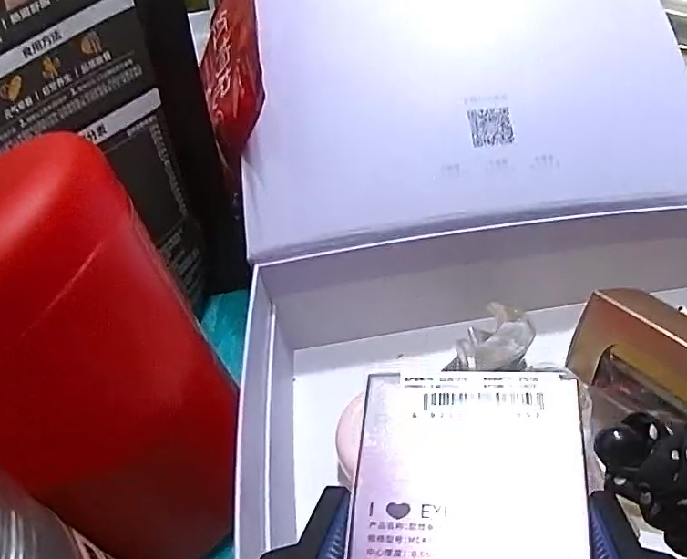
* **the point at (6, 432) distance from lens (cm):** 13.4
* **the open white gift box located at (265, 397) to the red canister located at (38, 333) straight line (cm):** 9.9
* **distance from camera to the box lid located at (466, 58) (cm):** 24.7
* **front-most of the red canister located at (38, 333), the open white gift box located at (265, 397):** red canister
* **the point at (219, 295) camera range (cm):** 31.7
* **the point at (327, 351) camera depth (cm):** 26.5
